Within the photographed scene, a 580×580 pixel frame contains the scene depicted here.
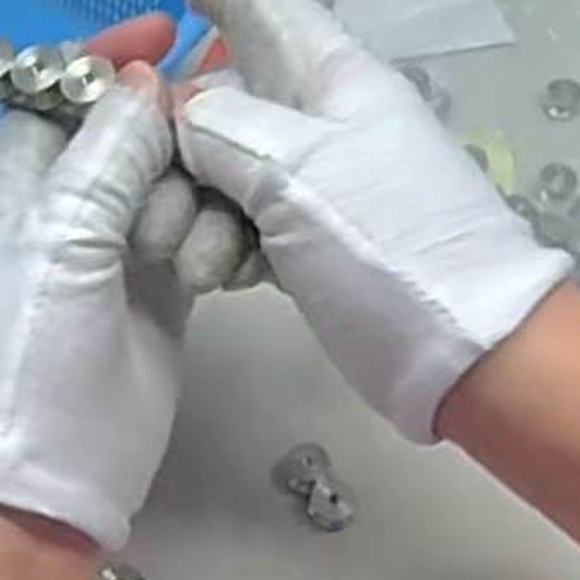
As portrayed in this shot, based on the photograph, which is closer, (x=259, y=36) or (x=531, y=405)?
(x=531, y=405)

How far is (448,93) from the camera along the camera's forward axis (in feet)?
1.606

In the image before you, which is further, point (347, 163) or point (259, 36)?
point (259, 36)

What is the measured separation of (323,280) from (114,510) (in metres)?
0.074

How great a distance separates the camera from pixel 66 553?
265mm

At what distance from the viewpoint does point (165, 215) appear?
0.905 ft

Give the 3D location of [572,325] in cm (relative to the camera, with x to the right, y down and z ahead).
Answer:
(5.9, 0.7, 25.3)

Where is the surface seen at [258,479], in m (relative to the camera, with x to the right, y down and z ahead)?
(-0.011, 0.062, 0.384)

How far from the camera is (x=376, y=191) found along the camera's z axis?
24.7 cm

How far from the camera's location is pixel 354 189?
9.72 inches

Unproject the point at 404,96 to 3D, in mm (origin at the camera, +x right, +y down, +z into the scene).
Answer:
(27, -45, 270)

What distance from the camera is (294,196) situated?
0.816 feet

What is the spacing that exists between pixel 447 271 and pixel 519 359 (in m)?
0.024

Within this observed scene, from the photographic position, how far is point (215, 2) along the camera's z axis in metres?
0.288

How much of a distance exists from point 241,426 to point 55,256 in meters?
0.149

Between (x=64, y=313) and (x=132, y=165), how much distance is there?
3.9 cm

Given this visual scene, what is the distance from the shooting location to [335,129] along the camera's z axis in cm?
25.6

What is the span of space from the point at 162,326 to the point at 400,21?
0.856 ft

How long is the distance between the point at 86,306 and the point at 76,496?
43mm

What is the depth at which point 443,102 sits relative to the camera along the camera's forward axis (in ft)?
1.604
